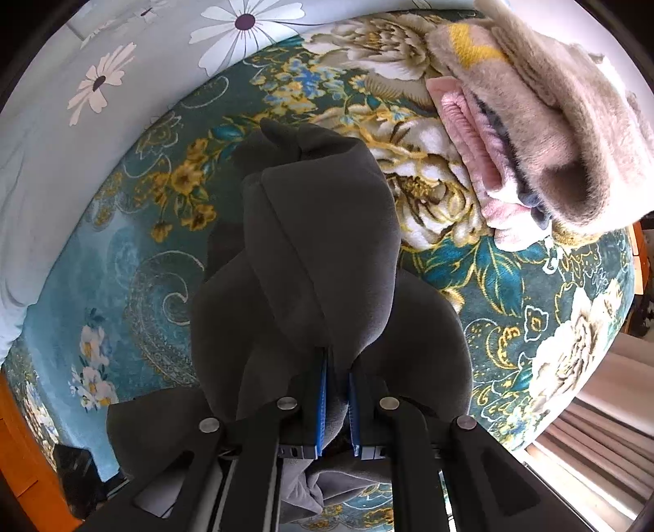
depth from camera for point 295,446
(in millimetres)
62
What's the distance to point 305,110 from the camera position? (in millimetres)
228
Depth reading at point 138,320? (in millimetres)
238
Say the depth of point 217,171. (in millimetres)
231
What's the distance to point 363,215 from the camera position? (in millimetres)
138
Estimate the camera's range to point 373,142. (in millimetres)
229
